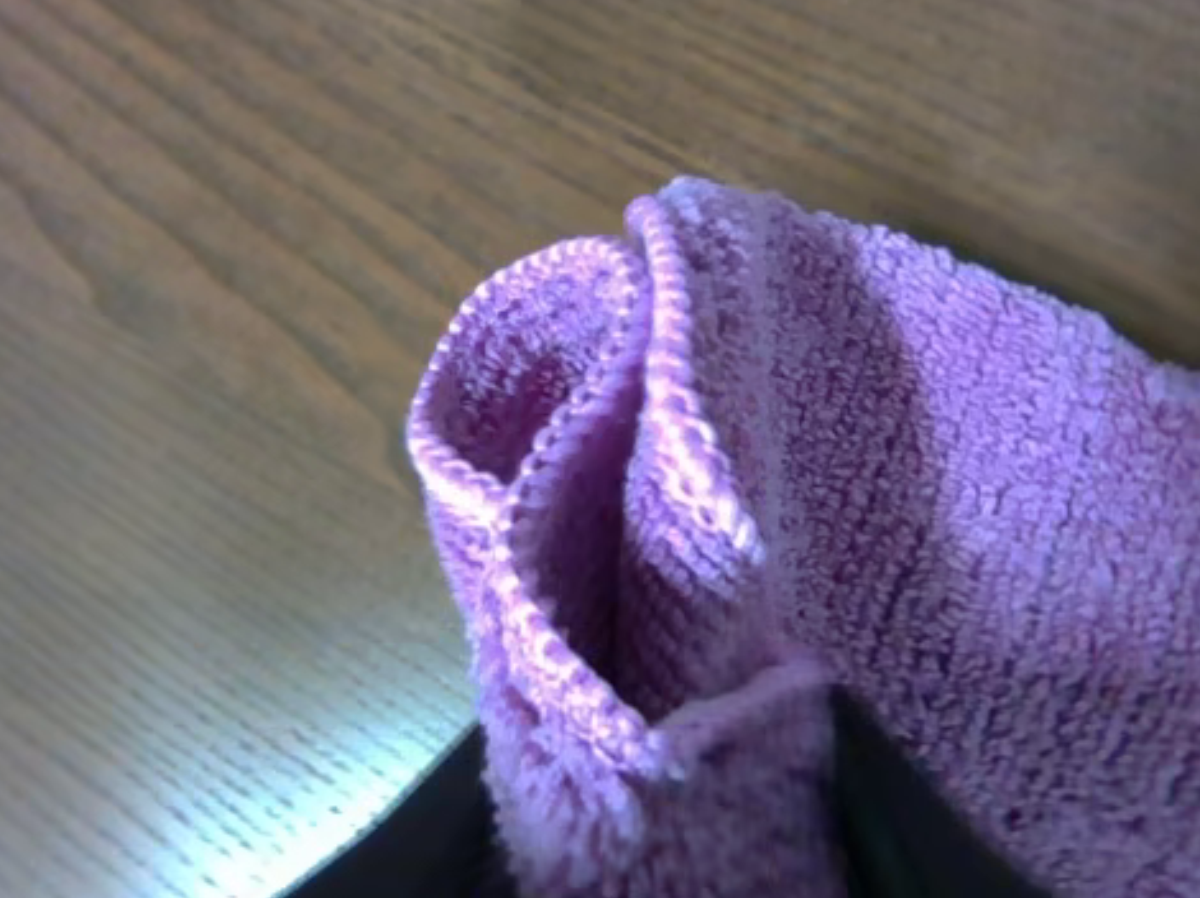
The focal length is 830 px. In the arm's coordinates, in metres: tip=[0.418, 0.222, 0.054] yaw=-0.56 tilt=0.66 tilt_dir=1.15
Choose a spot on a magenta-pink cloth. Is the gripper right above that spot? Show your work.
Magenta-pink cloth: pixel (813, 465)
Spot straight below the gripper: (674, 749)
Offset right in the picture ≈ 0.018 m
Offset up in the picture ≈ 0.041 m
Picture right, in the arm's axes = (cos(yaw), sin(yaw)) = (cos(-0.56), sin(-0.56)) = (0.847, -0.531)
Picture up, in the arm's axes = (-sin(yaw), cos(yaw)) = (0.531, 0.847)
Move = offset right × picture right + offset up × picture up = 0.018 × (0.847, -0.531) + 0.041 × (0.531, 0.847) = (0.037, 0.025) m
Target = tip + move = (0.418, 0.222) + (0.037, 0.025) = (0.455, 0.247) m
Distance to move = √(0.037² + 0.025²) = 0.045 m
Lined up (within 0.02 m)? 0.045 ≥ 0.02, so no
